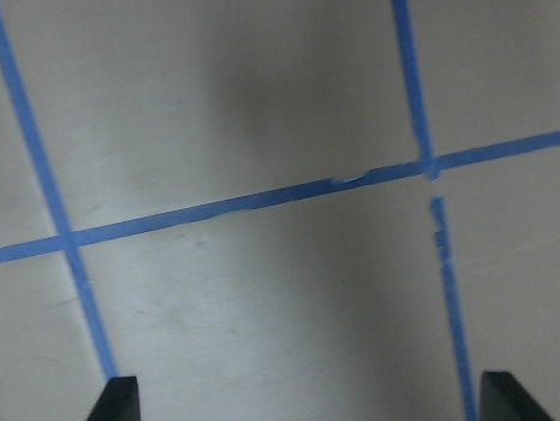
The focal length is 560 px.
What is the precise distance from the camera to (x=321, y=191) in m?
0.363

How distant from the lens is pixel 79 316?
0.368 m

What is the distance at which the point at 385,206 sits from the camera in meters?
0.370

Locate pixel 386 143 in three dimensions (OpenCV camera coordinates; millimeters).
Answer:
(68, -43, 359)

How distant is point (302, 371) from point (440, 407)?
10.7 cm

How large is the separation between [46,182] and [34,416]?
0.166 metres

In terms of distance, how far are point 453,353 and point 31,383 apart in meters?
0.292

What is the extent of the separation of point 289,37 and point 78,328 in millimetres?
233

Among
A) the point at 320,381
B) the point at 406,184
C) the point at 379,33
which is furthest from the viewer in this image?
the point at 320,381

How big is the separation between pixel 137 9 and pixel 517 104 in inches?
9.65

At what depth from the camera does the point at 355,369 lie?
15.70 inches

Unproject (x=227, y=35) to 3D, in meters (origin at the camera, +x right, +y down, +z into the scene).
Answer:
(-0.032, -0.106, 0.332)

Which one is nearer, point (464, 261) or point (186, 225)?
point (186, 225)

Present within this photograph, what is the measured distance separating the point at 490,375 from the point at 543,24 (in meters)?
0.283

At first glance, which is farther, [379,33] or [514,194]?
[514,194]

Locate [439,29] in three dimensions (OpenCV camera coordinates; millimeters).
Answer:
(99, -112, 344)

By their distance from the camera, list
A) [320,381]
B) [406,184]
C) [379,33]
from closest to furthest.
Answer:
[379,33] → [406,184] → [320,381]

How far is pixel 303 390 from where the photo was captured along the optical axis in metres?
0.399

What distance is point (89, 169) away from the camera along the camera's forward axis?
34.3 centimetres

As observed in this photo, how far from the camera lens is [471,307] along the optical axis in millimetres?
395

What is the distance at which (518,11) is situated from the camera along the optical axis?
0.346 m

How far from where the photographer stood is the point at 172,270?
1.200 feet

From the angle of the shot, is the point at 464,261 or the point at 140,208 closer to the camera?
the point at 140,208
